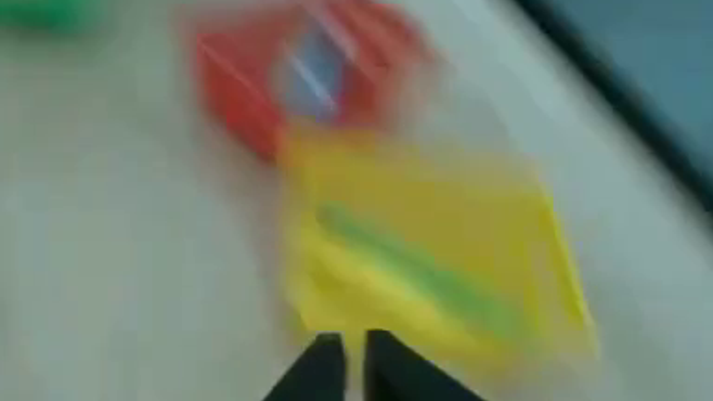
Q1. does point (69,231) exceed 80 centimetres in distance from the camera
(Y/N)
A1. N

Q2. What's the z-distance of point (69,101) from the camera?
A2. 37.8 centimetres.

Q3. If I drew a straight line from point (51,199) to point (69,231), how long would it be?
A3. Close to 2.5 centimetres.

